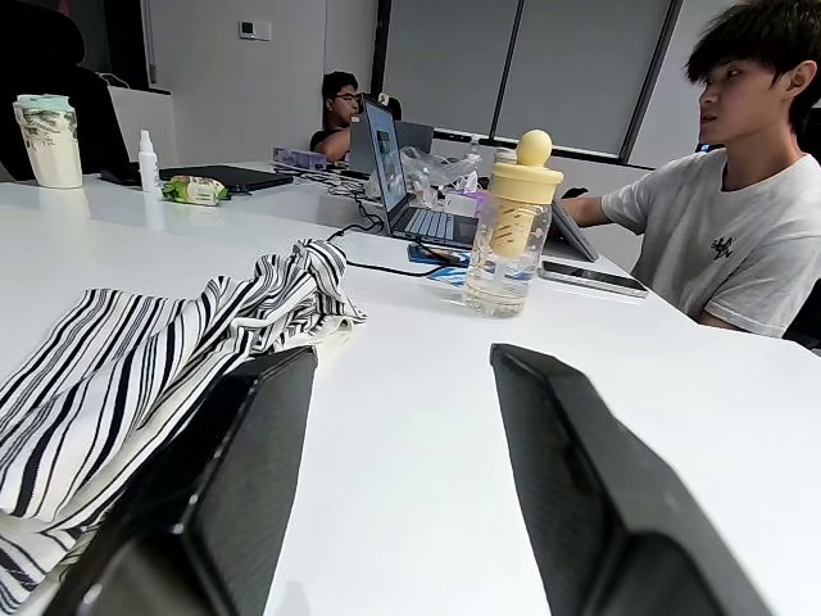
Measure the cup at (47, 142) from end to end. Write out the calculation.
Real size ≈ 15.1 cm
Endpoints: (43, 95), (52, 187)
Apparent size = √((52 − 43)² + (187 − 95)²) = 92 px
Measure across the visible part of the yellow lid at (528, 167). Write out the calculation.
Real size ≈ 6.9 cm
Endpoints: (526, 201), (531, 131)
Apparent size = √((531 − 526)² + (201 − 131)²) = 70 px
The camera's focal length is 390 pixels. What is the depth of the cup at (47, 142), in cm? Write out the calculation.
Distance from the camera = focal length × real size ÷ apparent size = 390 × 15.1 ÷ 92 = 64.0 cm
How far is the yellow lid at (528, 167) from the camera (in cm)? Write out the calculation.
Distance from the camera = focal length × real size ÷ apparent size = 390 × 6.9 ÷ 70 = 38.4 cm
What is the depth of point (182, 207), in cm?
71.1
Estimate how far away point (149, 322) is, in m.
0.334
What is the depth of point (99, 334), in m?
0.312
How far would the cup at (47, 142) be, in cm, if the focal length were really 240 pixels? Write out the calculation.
Distance from the camera = focal length × real size ÷ apparent size = 240 × 15.1 ÷ 92 = 39.4 cm
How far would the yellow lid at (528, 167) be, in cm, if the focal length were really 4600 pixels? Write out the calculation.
Distance from the camera = focal length × real size ÷ apparent size = 4600 × 6.9 ÷ 70 = 453.4 cm
